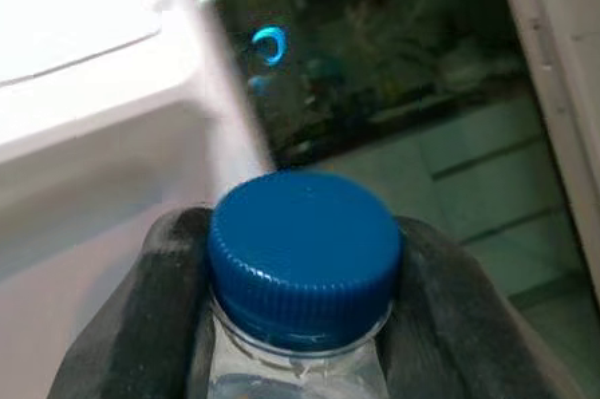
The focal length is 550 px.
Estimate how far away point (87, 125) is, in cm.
20.8
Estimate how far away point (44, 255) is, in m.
0.228
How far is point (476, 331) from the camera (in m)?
0.064
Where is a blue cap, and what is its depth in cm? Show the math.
Location: (306, 245)
Edge pixels: (210, 262), (398, 262)
Size in pixels = 398 − 210 = 188 px
Real size ≈ 2.6 cm
Distance from the camera = focal length × real size ÷ size in pixels = 550 × 2.6 ÷ 188 = 7.6 cm
